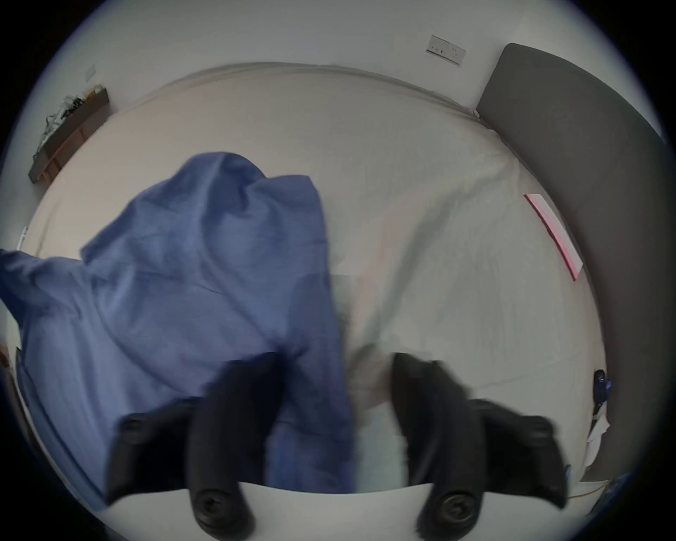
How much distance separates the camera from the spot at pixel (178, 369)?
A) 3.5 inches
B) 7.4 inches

A) 3.5 inches

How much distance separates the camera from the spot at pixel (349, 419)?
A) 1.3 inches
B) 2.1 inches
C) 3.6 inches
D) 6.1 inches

C) 3.6 inches

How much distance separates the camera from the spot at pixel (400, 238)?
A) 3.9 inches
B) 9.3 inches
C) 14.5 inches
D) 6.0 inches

D) 6.0 inches

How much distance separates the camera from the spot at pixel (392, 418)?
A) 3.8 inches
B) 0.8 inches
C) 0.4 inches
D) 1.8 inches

A) 3.8 inches

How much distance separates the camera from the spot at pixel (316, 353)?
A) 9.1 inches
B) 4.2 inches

B) 4.2 inches

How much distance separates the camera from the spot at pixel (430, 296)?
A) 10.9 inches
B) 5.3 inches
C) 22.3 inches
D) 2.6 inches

B) 5.3 inches

